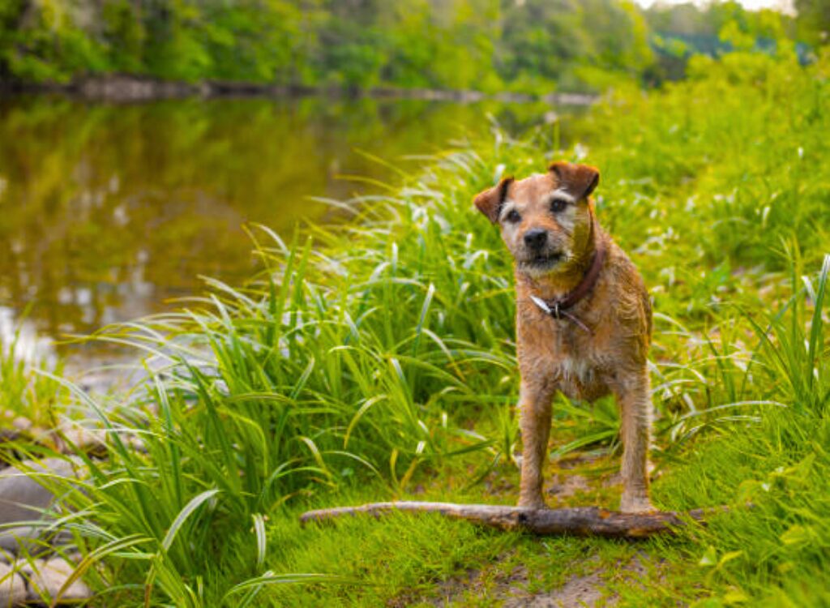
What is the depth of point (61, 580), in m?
4.020
